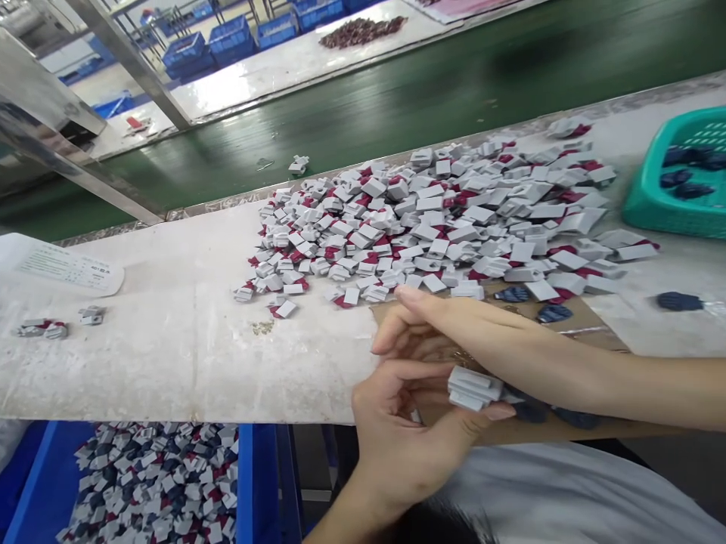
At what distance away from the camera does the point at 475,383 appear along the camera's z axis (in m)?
0.146

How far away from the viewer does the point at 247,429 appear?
0.309 metres

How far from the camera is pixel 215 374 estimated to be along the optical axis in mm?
242

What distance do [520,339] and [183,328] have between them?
0.340 m

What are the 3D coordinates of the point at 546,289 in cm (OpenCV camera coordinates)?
(15.4, 2.2, 27.1)

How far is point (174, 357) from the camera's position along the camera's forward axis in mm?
250

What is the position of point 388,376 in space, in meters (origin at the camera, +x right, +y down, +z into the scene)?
(0.013, 0.086, 0.156)

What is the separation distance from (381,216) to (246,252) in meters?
0.203

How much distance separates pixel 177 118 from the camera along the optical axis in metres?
0.512

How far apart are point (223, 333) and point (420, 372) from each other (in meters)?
0.233

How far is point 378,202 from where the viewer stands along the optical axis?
308 millimetres

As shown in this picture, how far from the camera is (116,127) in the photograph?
26.21 inches

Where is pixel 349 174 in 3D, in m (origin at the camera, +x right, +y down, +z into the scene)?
(-0.019, -0.161, 0.310)

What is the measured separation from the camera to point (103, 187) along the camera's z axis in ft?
0.867

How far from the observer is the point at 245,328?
27.0 centimetres

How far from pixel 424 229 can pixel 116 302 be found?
46.8 centimetres

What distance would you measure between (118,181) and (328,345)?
0.448 m

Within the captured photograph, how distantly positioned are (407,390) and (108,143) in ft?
3.836
